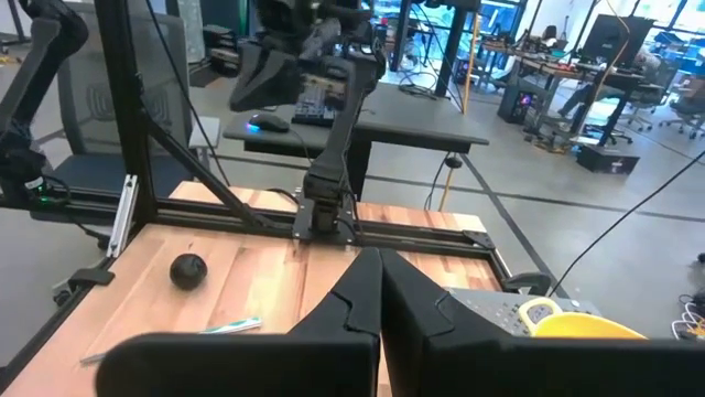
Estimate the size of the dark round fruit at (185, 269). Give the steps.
True span ≈ 5.6 cm
Opposite edges: (175, 258), (199, 283)
Span in the image = √((199 - 175)² + (283 - 258)²) = 35 px
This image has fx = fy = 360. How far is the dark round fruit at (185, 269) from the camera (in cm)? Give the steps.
Depth = focal length × true span / span in the image = 360 × 5.6 / 35 = 57.6 cm
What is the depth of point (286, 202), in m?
0.86
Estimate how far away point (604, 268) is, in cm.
235.5
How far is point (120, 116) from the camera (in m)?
0.61
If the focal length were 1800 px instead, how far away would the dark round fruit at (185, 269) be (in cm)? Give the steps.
Depth = focal length × true span / span in the image = 1800 × 5.6 / 35 = 288.0 cm
